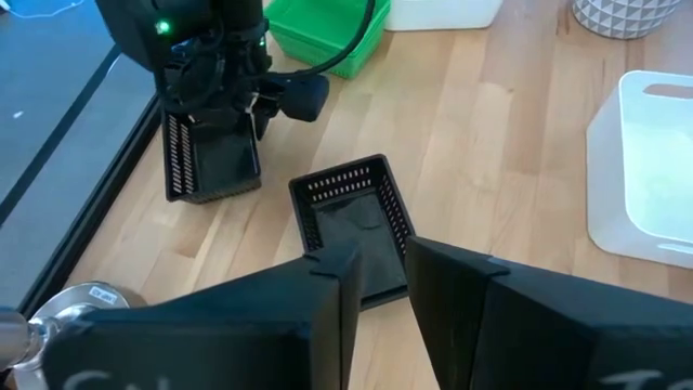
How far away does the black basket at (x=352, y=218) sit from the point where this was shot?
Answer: Estimated at 0.421 m.
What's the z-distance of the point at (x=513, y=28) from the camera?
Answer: I'd say 0.542 m.
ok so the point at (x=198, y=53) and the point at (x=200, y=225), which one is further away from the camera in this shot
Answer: The point at (x=200, y=225) is more distant.
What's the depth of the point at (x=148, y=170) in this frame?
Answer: It's about 0.471 m away.
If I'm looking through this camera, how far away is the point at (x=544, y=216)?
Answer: Around 0.421 m.
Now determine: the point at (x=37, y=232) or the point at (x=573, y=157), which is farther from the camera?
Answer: The farther one is the point at (x=37, y=232).
